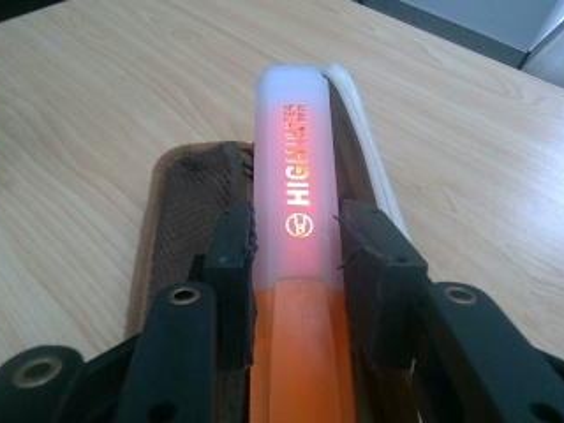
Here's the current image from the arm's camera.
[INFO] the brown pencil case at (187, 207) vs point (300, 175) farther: The brown pencil case at (187, 207)
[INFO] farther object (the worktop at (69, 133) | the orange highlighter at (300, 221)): The worktop
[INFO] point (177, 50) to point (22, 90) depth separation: 5.2 cm
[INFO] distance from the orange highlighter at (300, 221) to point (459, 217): 21.3 cm
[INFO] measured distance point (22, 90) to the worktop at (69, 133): 8.3 cm
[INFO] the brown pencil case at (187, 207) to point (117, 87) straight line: 20.4 cm
